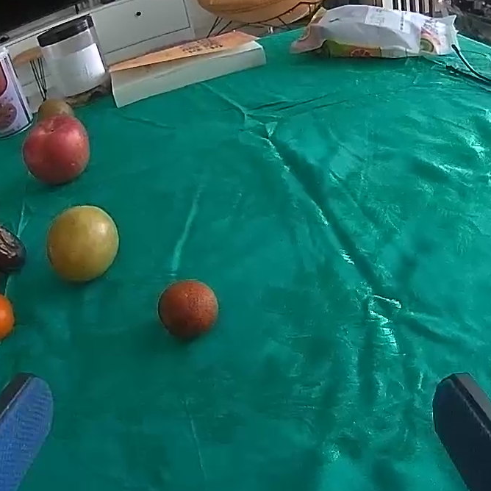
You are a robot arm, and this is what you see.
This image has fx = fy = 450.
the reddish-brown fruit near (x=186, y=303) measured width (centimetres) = 3
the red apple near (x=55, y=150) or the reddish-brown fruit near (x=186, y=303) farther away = red apple
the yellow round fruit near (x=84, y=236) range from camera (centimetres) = 29
